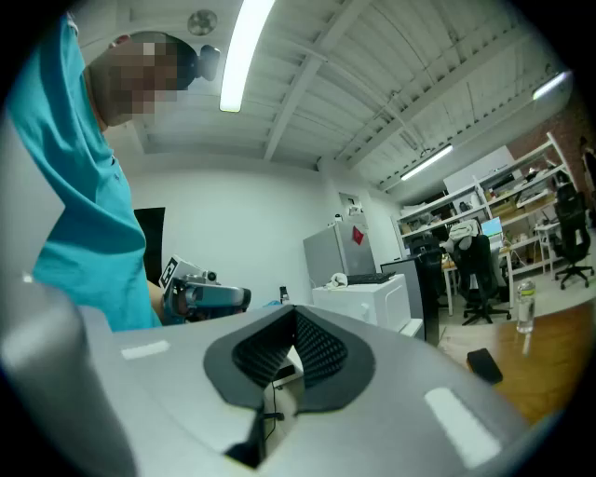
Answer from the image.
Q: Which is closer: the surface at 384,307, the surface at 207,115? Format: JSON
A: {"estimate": "surface at 384,307"}
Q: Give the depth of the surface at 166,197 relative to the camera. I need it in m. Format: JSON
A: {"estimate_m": 1.39}
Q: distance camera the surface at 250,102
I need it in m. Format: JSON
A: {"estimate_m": 1.43}
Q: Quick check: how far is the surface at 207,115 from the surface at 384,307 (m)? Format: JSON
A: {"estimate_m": 2.65}
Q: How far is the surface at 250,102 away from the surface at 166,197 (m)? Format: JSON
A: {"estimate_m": 1.65}
